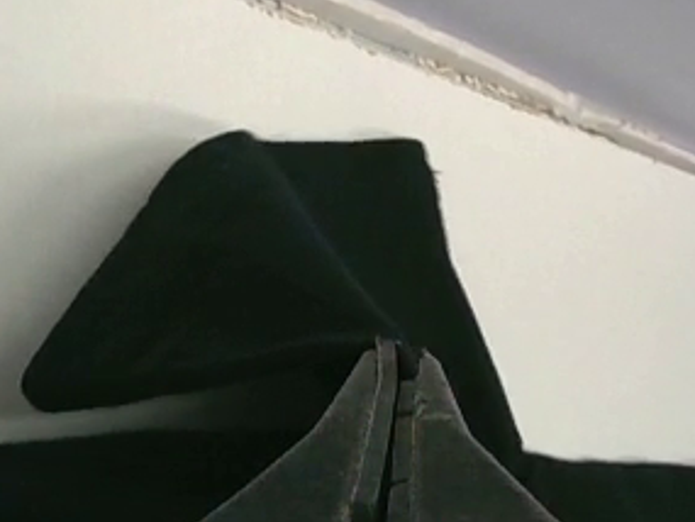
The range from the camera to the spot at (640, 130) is 439 mm.
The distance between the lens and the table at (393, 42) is 338 mm.
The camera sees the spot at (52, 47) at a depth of 242 mm.
